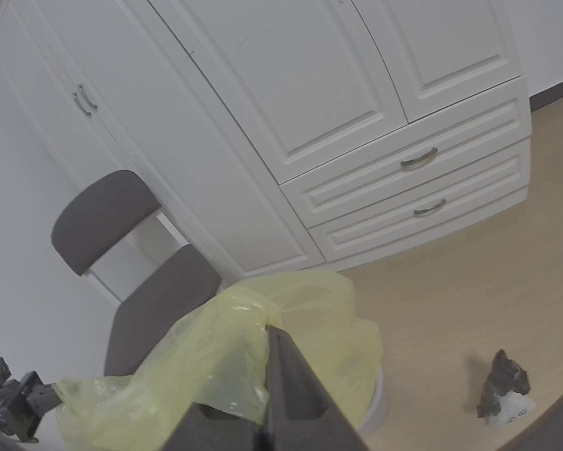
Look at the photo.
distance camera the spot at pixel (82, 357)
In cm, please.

Approx. 72.7 centimetres

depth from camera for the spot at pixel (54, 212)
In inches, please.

Approx. 30.8 inches

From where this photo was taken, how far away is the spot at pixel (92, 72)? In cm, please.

Approx. 47.8 centimetres

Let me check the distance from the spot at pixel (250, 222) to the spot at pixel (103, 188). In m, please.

Approx. 0.513 metres

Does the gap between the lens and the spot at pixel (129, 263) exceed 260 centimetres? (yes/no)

No

